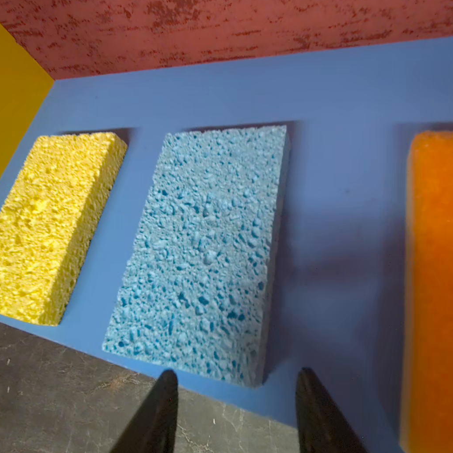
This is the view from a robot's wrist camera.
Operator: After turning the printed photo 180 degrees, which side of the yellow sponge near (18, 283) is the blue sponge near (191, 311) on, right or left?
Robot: left
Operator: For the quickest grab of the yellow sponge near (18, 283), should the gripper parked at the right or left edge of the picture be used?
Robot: left
